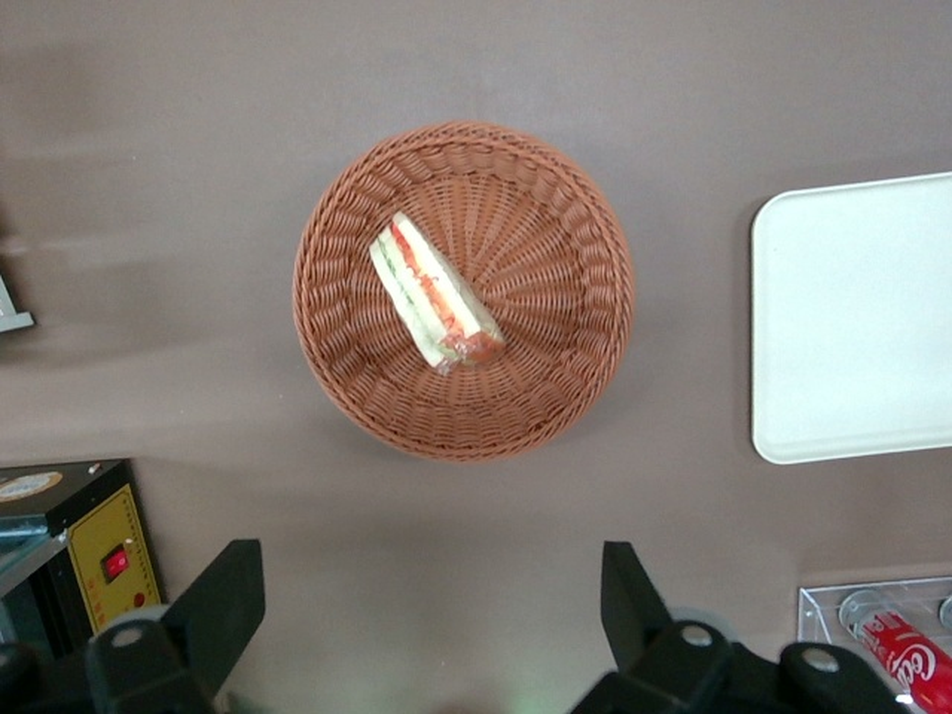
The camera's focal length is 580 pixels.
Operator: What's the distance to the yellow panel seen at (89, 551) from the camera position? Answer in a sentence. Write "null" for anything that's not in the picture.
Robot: The camera is 53.3 cm from the yellow panel seen at (89, 551).
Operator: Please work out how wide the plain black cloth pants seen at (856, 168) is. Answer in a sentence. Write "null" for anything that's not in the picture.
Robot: null
